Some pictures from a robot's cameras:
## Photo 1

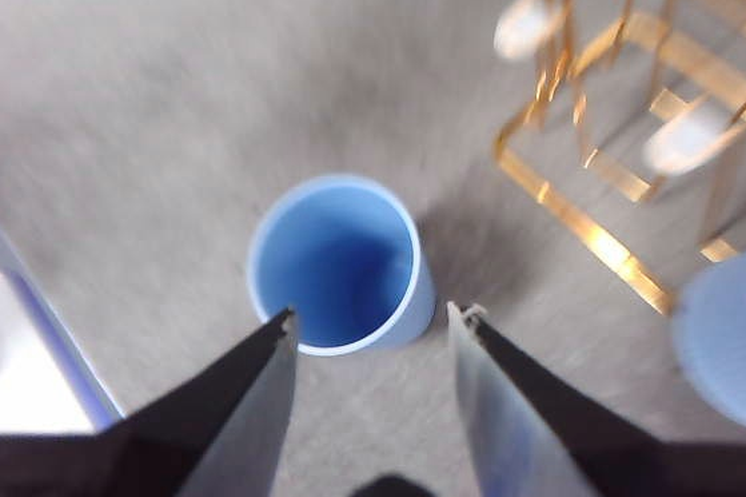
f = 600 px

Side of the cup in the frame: right.
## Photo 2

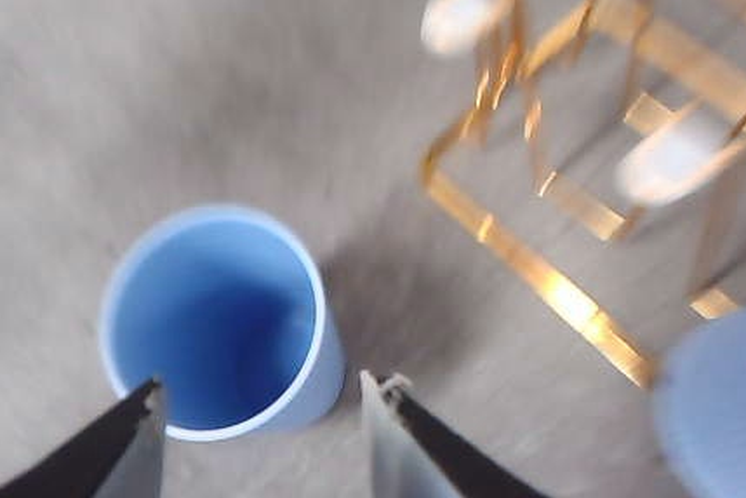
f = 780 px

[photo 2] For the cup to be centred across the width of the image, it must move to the left.
